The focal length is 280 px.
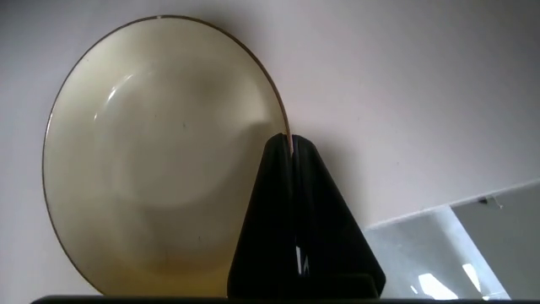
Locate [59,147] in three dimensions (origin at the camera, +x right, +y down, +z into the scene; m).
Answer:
(-0.122, -0.002, 0.160)

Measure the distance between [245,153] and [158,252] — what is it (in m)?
0.076

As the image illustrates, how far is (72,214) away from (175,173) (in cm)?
6.1

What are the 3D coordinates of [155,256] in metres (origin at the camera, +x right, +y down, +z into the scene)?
(-0.065, 0.060, 0.157)

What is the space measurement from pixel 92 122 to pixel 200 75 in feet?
0.243

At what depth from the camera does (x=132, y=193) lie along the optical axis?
0.167 meters

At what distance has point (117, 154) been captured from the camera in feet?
0.555

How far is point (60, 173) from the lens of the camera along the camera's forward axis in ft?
0.522

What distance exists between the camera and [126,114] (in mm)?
169

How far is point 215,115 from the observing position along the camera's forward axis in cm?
15.7

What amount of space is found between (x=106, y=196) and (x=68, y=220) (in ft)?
0.072

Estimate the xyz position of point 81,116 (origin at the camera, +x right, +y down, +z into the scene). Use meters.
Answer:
(-0.113, -0.020, 0.165)

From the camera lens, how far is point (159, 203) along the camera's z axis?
0.539 ft

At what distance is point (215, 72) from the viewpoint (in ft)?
0.504

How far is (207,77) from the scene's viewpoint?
15.6 centimetres

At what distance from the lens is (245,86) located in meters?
0.149

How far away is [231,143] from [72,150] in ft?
0.315

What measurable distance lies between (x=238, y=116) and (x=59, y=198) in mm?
112
